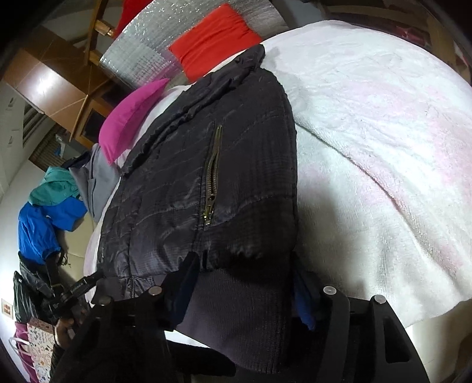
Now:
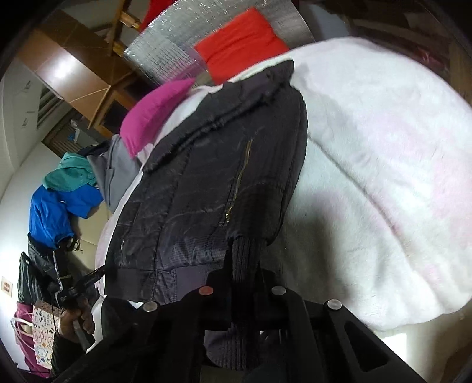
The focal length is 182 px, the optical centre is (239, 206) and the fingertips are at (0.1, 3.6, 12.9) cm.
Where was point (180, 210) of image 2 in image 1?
[149, 210]
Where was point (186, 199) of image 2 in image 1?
[153, 195]
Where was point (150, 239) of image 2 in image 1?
[123, 242]
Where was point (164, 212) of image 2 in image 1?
[134, 212]
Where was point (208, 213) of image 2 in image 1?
[178, 210]
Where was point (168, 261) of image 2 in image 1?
[143, 267]
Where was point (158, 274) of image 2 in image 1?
[134, 280]
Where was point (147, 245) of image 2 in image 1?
[120, 250]
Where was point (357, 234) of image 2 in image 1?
[348, 212]
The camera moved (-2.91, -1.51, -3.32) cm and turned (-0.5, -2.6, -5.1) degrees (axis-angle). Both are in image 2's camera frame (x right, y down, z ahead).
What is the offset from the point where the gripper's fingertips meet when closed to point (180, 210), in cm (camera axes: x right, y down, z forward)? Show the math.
Same point in image 1: (149, 210)
Lens distortion: too large to triangulate
Depth by eye ≈ 27.3 cm
Right of the camera ≈ -9.2 cm
Down from the camera ≈ 0.7 cm
From the fingertips = (right, down, depth) - fingertips = (-9.2, 0.7, 27.3) - (0.1, 3.6, 12.9) = (-9.3, -2.9, 14.4) cm
Is that point where the fingertips would close? no
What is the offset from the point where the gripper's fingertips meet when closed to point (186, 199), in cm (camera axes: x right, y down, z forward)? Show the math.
Same point in image 1: (153, 195)
Lens distortion: too large to triangulate
Depth by eye ≈ 28.2 cm
Right of the camera ≈ -8.5 cm
Down from the camera ≈ -1.1 cm
From the fingertips = (right, down, depth) - fingertips = (-8.5, -1.1, 28.2) - (0.1, 3.6, 12.9) = (-8.6, -4.7, 15.3) cm
Is that point where the fingertips would close? no
